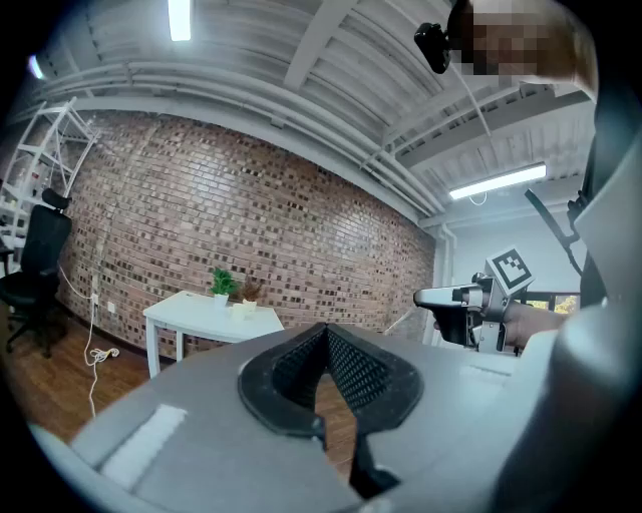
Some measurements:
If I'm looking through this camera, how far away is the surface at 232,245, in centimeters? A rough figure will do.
It's about 118 centimeters away.
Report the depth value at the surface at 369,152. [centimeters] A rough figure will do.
Roughly 151 centimeters from the viewpoint.
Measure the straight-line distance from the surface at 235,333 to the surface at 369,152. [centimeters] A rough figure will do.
~204 centimeters
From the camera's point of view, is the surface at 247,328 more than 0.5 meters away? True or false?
true
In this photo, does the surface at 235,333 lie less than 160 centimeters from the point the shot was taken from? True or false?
true
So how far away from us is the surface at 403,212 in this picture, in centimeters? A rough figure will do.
It's roughly 231 centimeters from the lens.
